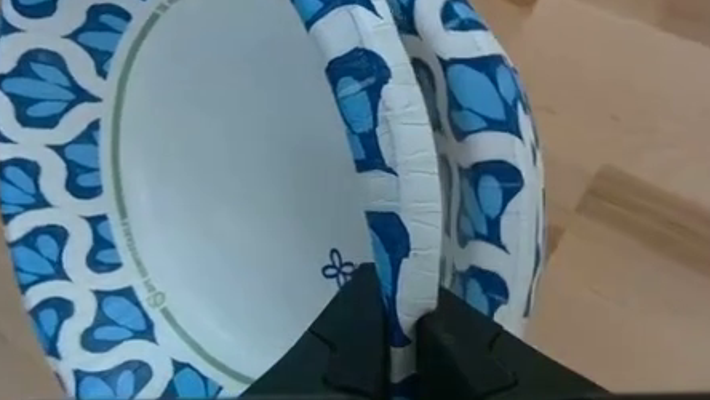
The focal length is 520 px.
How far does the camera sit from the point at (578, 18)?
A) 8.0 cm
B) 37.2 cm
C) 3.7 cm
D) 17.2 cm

D

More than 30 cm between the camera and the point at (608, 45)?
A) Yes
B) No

B

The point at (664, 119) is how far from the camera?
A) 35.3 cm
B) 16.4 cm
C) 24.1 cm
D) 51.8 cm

B

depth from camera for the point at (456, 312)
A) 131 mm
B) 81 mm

B

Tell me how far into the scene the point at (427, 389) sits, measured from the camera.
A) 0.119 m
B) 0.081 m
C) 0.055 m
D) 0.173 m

B

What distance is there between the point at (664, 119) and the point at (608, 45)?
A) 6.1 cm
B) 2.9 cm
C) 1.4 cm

B

